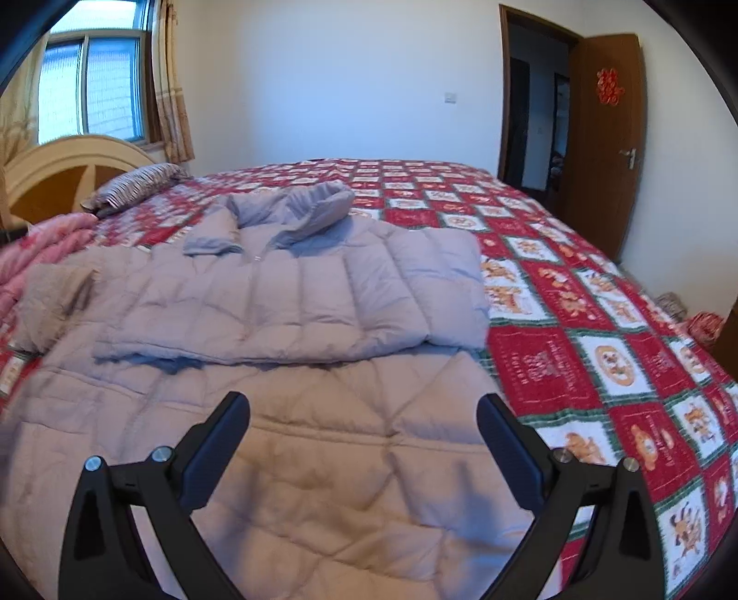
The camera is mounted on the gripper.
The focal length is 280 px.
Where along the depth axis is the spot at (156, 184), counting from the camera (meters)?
1.063 meters
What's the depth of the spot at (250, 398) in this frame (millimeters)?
160 millimeters
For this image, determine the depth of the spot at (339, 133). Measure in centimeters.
179.9 centimeters
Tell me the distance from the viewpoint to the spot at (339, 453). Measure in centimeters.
13.4 centimeters
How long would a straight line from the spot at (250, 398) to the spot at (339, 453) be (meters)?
0.066 meters
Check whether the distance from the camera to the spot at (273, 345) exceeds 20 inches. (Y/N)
N
